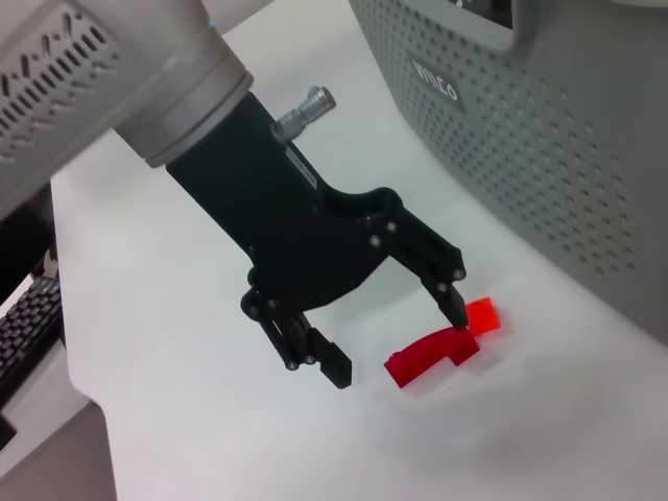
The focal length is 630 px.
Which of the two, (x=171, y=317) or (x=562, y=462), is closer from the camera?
(x=562, y=462)

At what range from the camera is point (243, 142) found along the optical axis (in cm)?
22.4

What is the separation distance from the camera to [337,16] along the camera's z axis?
639mm

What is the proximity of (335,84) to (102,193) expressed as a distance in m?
0.248

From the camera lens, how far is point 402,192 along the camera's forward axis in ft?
1.420

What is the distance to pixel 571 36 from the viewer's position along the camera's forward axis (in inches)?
7.48

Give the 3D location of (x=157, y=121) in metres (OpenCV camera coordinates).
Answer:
(-0.059, -0.043, 0.206)

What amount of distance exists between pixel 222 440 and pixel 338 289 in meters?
0.149

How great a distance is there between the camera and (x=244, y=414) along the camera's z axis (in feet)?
1.217

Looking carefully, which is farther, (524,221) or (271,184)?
(524,221)

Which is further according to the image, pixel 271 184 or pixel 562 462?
pixel 562 462

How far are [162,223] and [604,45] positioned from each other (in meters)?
0.424

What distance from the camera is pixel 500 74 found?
246mm

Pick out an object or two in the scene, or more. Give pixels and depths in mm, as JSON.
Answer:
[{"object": "red arch-shaped block", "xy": [430, 356], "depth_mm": 335}]

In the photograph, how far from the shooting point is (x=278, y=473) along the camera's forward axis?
1.109ft

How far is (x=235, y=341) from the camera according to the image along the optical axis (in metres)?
0.412

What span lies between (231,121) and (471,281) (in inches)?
7.60

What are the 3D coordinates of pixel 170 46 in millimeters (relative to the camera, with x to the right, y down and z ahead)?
(-51, -62, 191)
